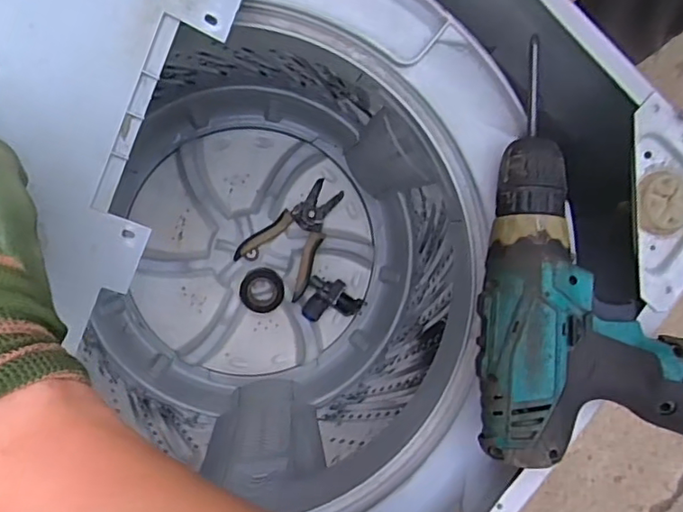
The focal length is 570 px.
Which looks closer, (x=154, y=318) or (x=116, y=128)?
(x=116, y=128)

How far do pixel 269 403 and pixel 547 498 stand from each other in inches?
31.35

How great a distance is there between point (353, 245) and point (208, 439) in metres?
0.310

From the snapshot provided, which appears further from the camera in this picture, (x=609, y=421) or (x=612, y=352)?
(x=609, y=421)

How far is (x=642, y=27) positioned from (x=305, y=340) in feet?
1.925

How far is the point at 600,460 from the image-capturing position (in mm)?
1210

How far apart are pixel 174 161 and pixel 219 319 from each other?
0.215m

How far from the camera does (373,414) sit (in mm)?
592

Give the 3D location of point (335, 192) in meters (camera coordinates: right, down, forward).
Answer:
(-0.008, -0.085, 0.770)

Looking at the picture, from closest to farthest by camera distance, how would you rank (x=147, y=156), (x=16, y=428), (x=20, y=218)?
(x=16, y=428) → (x=20, y=218) → (x=147, y=156)

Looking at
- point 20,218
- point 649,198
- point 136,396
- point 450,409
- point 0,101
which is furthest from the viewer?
point 136,396

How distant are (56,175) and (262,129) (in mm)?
465

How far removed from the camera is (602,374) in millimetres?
321

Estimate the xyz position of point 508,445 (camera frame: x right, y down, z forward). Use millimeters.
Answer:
(93, 105, 318)

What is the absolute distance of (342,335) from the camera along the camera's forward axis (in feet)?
2.565

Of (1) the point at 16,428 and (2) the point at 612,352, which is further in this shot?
(2) the point at 612,352

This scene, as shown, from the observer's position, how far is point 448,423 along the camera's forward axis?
397 millimetres

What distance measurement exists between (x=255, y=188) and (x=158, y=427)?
1.063 ft

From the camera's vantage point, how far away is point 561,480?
3.971ft

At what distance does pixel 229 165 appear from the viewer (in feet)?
2.500

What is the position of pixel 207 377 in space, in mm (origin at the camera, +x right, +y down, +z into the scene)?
(-178, 161, 763)

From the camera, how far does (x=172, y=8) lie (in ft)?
1.061

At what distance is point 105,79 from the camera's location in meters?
0.319
